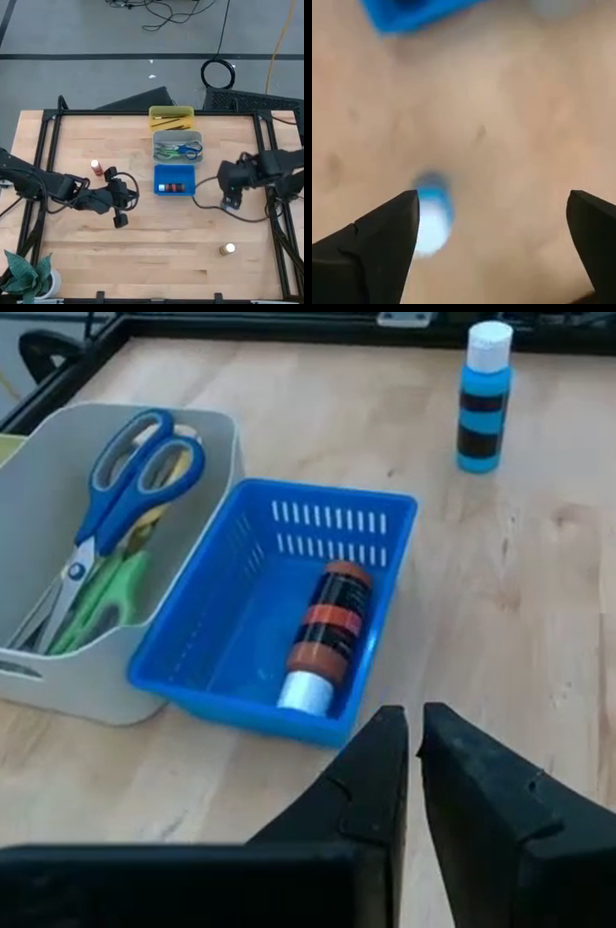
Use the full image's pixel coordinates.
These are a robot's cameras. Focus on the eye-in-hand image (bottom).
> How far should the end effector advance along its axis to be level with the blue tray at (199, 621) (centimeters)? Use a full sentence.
The approach depth from the fingertips to the blue tray at (199, 621) is about 19.8 cm.
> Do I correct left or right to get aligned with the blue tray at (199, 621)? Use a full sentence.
The side of the gripper that the blue tray at (199, 621) is on is the left.
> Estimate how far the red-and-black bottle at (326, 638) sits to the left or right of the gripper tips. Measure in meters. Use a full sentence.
The side offset from the fingertips to the red-and-black bottle at (326, 638) works out to 0.027 m to the left.
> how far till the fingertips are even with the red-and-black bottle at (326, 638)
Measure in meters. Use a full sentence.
The along-axis distance from the fingertips to the red-and-black bottle at (326, 638) works out to 0.179 m.
